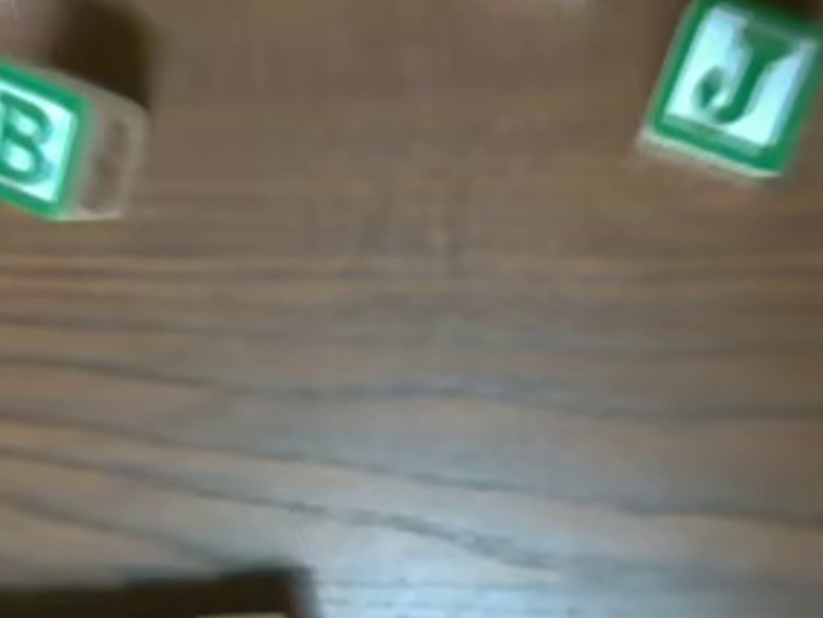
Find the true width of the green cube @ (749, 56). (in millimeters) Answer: Measured across, the green cube @ (749, 56) comes to 31mm.
